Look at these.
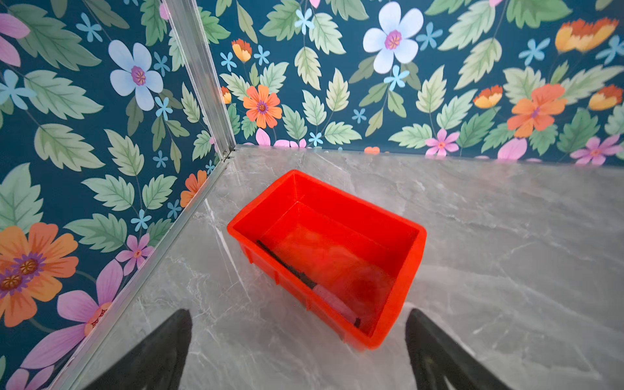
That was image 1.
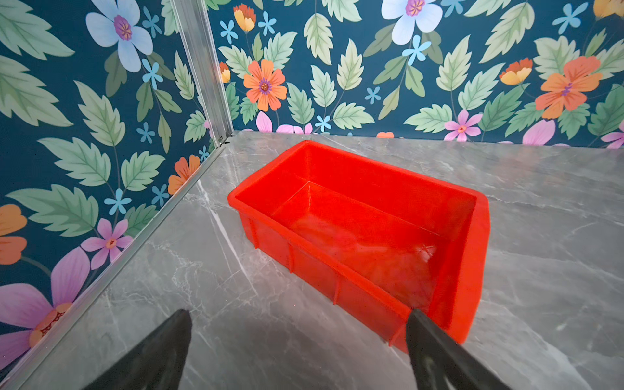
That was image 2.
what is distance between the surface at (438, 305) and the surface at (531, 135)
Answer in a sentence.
The real-world distance between the surface at (438, 305) and the surface at (531, 135) is approximately 0.424 metres.
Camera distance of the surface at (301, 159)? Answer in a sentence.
From the viewpoint of this photo, the surface at (301, 159) is 0.273 metres away.
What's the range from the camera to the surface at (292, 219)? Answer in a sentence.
The range from the camera to the surface at (292, 219) is 0.258 metres.
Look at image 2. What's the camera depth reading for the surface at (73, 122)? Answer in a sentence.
Along the camera's viewing axis, the surface at (73, 122) is 0.234 metres out.
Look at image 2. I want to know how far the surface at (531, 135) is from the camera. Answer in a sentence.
The surface at (531, 135) has a depth from the camera of 0.389 metres.
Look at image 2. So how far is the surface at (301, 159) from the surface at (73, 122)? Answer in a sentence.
In the real scene, the surface at (301, 159) and the surface at (73, 122) are separated by 0.250 metres, point to point.
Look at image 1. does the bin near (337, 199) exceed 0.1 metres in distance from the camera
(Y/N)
Y.
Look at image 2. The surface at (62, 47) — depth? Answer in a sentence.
The camera's distance to the surface at (62, 47) comes out to 0.220 metres.
